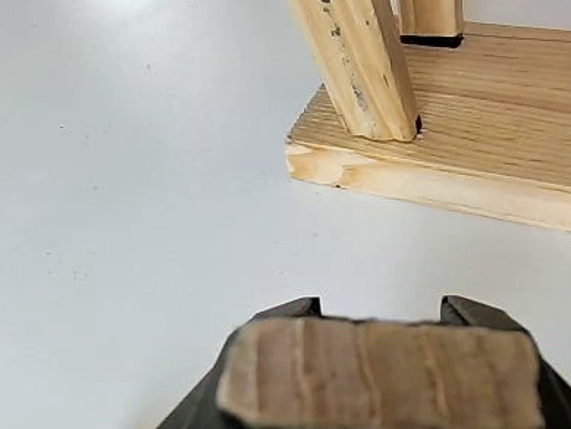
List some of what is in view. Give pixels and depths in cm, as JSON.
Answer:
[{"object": "short crossbar", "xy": [380, 379], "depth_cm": 5.3}]

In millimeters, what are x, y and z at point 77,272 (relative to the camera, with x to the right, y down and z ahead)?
(-91, 27, 215)

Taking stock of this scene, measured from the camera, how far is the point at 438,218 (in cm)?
19.1

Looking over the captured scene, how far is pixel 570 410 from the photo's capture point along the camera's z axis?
0.057 metres

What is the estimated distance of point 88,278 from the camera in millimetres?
211

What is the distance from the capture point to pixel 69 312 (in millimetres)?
201

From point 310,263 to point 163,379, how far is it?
0.073 meters

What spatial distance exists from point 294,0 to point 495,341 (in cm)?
17.0

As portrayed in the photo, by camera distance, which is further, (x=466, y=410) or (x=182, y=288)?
(x=182, y=288)

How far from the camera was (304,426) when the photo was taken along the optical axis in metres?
0.052

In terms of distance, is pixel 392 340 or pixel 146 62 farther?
pixel 146 62

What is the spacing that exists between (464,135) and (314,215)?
0.078 metres

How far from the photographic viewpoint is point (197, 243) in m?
0.212

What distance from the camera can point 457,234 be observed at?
183 mm

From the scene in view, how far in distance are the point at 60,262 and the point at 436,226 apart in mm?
169

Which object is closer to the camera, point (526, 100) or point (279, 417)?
point (279, 417)

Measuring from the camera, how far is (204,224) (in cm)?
21.9

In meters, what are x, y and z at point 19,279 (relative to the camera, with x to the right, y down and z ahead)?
(-0.115, 0.030, 0.218)
